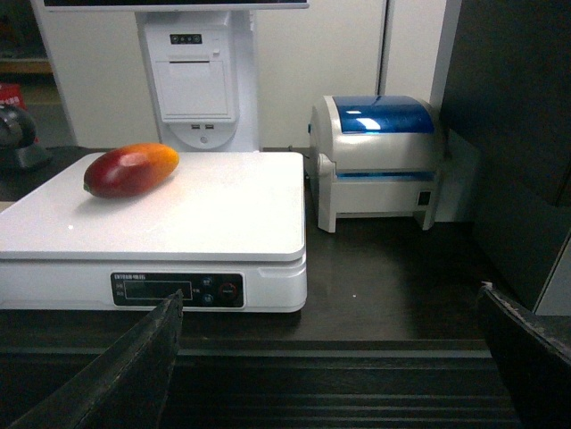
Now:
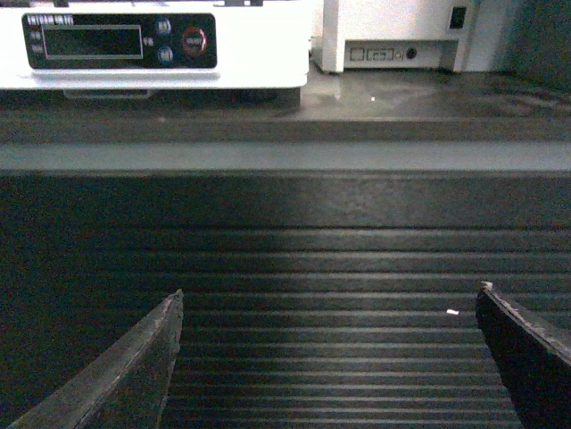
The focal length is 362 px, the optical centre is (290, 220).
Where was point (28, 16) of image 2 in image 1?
[115, 274]
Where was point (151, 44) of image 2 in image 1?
[198, 291]
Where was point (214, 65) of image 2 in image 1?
[241, 305]
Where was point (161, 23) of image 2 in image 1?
[205, 279]
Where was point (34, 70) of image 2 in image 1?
[116, 304]
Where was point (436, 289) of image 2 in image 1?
[402, 427]
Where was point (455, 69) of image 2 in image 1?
[424, 228]
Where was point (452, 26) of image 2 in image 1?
[420, 203]
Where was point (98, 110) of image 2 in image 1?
hidden
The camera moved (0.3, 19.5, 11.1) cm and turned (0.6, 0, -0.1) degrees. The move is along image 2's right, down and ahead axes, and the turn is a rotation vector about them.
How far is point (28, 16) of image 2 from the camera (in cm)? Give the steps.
In image 1: (115, 274)
Lens distortion: small
Corrected for the turn = (115, 274) rotated by (-0.6, 0, 0.1) degrees = (115, 278)
Disparity in y = 278 - 16 = 262 px
Pixels from centre = 278 - 220 = 58 px
Depth = (focal length * move down - pixels from centre * move ahead) / disparity = (362 * 19.5 - 58 * 11.1) / 262 = (7059 - 643.8) / 262 = 6415.2 / 262 = 24.5 cm
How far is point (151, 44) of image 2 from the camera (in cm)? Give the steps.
In image 1: (198, 291)
Lens distortion: small
Corrected for the turn = (198, 291) rotated by (-0.6, 0, 0.1) degrees = (198, 295)
Disparity in y = 295 - 44 = 251 px
Pixels from centre = 295 - 220 = 75 px
Depth = (focal length * move down - pixels from centre * move ahead) / disparity = (362 * 19.5 - 75 * 11.1) / 251 = (7059 - 832.5) / 251 = 6226.5 / 251 = 24.8 cm
